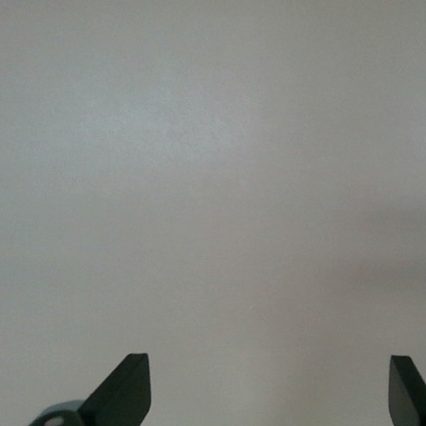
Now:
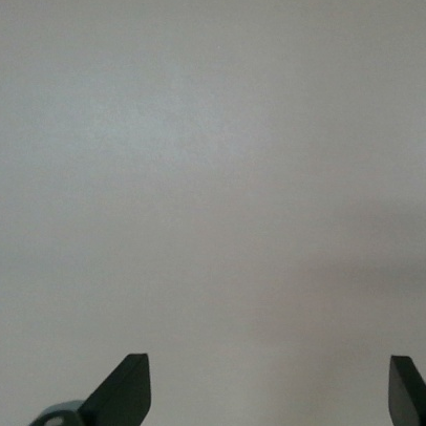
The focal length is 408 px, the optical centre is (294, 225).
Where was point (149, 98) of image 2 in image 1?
[140, 91]
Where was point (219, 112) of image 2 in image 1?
[210, 103]
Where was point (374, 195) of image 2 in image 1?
[365, 180]
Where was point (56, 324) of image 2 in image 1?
[58, 317]
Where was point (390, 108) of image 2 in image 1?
[379, 93]
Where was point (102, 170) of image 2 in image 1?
[97, 164]
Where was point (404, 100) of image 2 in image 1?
[392, 84]
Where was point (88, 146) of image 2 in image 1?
[83, 141]
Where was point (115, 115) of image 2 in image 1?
[109, 110]
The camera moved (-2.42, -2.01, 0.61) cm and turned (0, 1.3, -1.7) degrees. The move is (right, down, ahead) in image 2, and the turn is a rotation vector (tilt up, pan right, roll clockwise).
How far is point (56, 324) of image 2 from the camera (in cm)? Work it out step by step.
In image 1: (58, 317)
Lens distortion: small
Without the rotation = (58, 317) rotated by (0, -1.3, 1.7) degrees = (43, 311)
Disparity in x = 43 - 56 = -13 px
Pixels from centre = 43 - 294 = -251 px
Depth = (focal length × move right - pixels from centre × move ahead) / disparity = (408 × (-2.42) - (-251) × 0.61) / (-13) = (-987.36 - (-153.11)) / (-13) = -834.25 / (-13) = 64.2 cm
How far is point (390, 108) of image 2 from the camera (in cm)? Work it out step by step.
In image 1: (379, 93)
Lens distortion: small
Without the rotation = (379, 93) rotated by (0, -1.3, 1.7) degrees = (373, 96)
Disparity in x = 373 - 390 = -17 px
Pixels from centre = 373 - 294 = 79 px
Depth = (focal length × move right - pixels from centre × move ahead) / disparity = (408 × (-2.42) - 79 × 0.61) / (-17) = (-987.36 - 48.19) / (-17) = -1035.55 / (-17) = 60.9 cm
